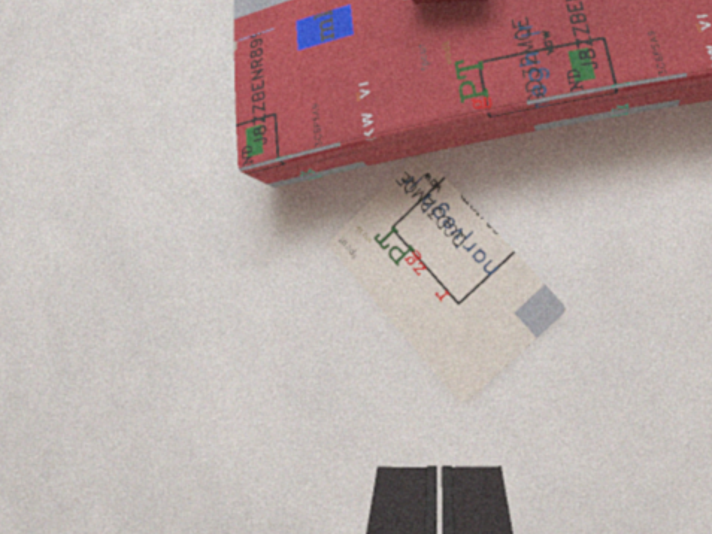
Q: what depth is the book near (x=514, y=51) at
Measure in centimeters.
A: 21.4 cm.
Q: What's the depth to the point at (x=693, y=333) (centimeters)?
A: 20.8 cm.
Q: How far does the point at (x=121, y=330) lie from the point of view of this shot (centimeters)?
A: 30.2 cm.
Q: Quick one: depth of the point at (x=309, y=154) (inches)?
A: 9.5 in.
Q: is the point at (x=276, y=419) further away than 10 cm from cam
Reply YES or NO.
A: YES.
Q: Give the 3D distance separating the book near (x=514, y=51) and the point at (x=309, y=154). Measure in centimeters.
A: 8.6 cm.
